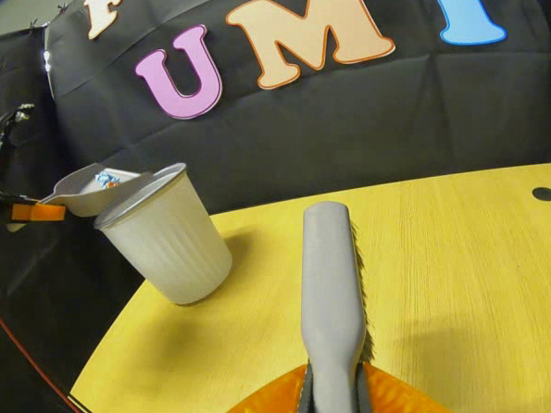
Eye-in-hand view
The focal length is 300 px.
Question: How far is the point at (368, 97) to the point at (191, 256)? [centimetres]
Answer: 65.6 cm

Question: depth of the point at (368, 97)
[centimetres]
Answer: 77.1 cm

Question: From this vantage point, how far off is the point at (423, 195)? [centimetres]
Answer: 67.1 cm

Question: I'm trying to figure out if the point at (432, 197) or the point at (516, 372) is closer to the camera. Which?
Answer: the point at (516, 372)

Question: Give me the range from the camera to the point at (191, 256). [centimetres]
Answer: 60.8 cm

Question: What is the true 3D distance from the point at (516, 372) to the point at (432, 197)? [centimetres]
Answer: 51.1 cm

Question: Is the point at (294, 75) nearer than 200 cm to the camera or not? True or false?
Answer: true

